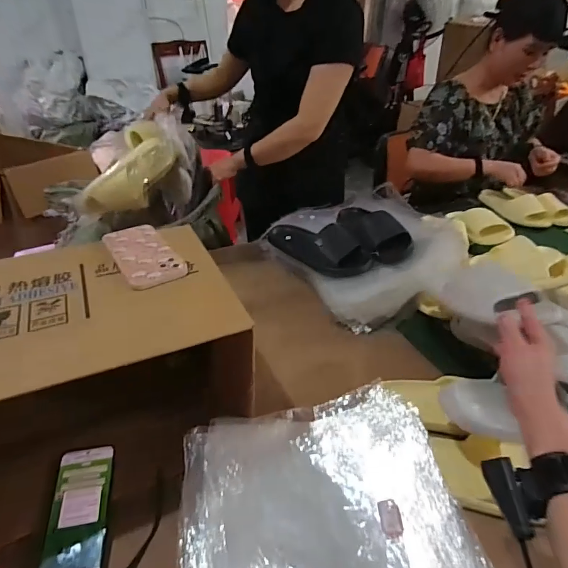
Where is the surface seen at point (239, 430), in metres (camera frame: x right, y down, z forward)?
(-0.065, 0.211, 0.569)

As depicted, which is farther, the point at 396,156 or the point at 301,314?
the point at 396,156

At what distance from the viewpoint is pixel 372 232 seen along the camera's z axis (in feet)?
3.203

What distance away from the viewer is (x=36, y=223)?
1767mm

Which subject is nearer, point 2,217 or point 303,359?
point 303,359

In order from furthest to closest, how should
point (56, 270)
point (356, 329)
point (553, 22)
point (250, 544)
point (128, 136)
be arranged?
point (553, 22) → point (128, 136) → point (356, 329) → point (56, 270) → point (250, 544)

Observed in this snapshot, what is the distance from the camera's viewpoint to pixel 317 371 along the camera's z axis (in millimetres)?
824

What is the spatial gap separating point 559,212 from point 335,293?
922mm

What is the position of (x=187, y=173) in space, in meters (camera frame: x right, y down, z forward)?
(-0.260, -0.296, 1.031)

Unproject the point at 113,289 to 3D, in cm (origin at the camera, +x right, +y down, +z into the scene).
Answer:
(-22.6, 0.6, 51.0)

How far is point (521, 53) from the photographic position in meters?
1.237

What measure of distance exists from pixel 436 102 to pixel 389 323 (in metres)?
0.952

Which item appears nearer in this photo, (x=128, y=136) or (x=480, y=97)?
(x=128, y=136)

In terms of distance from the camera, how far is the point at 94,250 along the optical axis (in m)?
0.590

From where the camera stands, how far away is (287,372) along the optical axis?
82.8cm

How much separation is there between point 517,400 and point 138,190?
35.38 inches

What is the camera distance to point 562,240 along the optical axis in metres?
1.318

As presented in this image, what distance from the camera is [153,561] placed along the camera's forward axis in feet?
1.575

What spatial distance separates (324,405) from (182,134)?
2.452 feet

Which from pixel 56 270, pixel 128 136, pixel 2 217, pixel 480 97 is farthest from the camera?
pixel 2 217

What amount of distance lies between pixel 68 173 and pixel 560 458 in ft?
6.629

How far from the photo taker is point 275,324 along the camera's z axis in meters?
0.869

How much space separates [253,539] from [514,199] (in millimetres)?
1331
